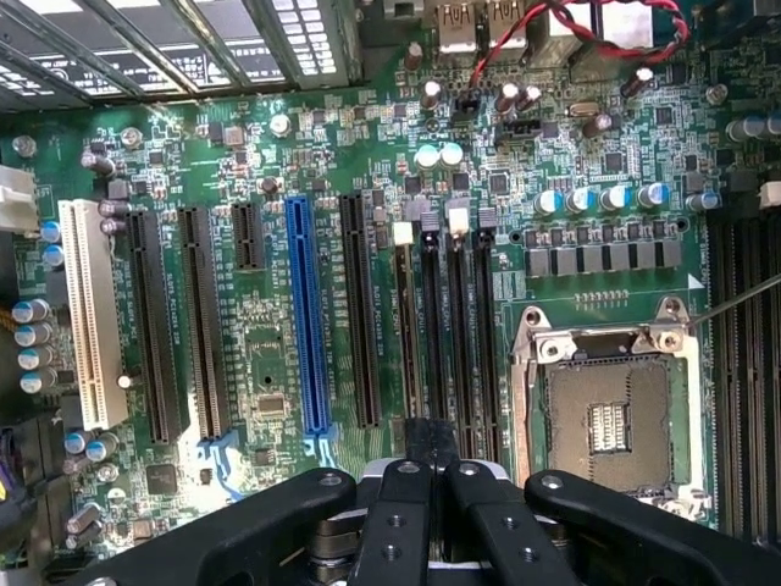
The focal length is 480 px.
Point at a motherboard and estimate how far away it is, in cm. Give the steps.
Location: (283, 275)
Edge pixels: (26, 305), (709, 272)
Span in pixels = sqrt((709 - 26)^2 + (305 - 272)^2) = 684 px
True span: about 27.1 cm
Distance = focal length * true span / span in pixels = 480 * 27.1 / 684 = 19.0 cm
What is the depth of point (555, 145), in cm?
18.9
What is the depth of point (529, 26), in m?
0.17
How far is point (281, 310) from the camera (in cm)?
19.3
